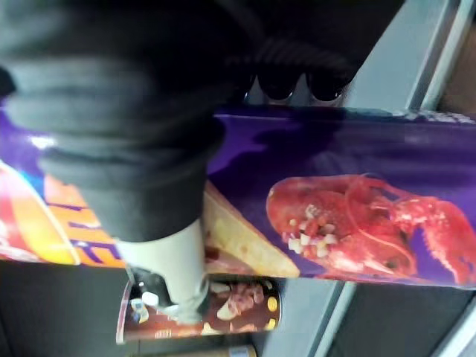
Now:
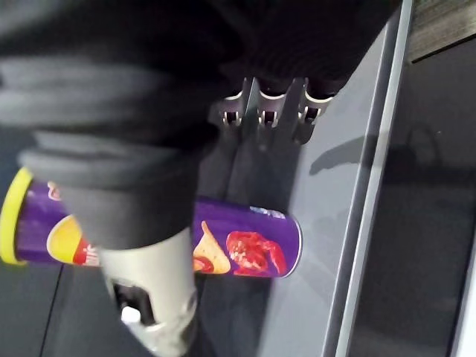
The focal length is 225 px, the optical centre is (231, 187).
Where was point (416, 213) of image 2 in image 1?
out of view
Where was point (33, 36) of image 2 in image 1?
on the gripper
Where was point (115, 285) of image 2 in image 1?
on the gripper
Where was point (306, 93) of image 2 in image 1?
on the gripper
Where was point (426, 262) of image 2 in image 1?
out of view
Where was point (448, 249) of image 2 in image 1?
out of view
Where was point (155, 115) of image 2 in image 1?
on the gripper
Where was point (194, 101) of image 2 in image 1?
on the gripper
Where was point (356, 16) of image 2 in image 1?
on the gripper
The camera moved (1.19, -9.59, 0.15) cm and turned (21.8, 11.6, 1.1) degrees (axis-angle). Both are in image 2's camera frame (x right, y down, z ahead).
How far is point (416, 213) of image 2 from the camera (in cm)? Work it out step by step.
In image 1: out of view, so can't triangulate
Depth ≈ 39.3 cm
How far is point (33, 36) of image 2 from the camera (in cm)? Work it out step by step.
In image 1: it moves with the camera, so can't triangulate
Depth ≈ 3.7 cm
